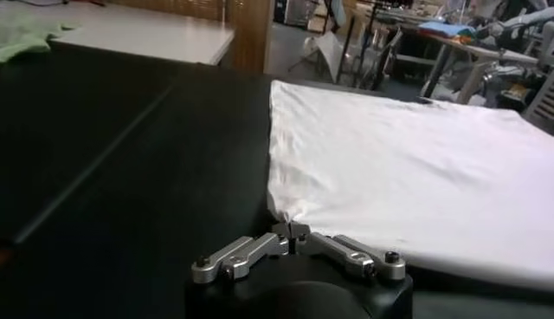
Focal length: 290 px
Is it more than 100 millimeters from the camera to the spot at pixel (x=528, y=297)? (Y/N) Y.
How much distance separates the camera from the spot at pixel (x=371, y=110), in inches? 21.8
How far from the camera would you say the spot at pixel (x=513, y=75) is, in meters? 1.509
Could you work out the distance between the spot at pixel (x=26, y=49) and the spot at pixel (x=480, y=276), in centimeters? 79.9
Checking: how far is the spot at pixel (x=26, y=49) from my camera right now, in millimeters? 541
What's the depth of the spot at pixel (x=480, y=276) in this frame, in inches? 10.7
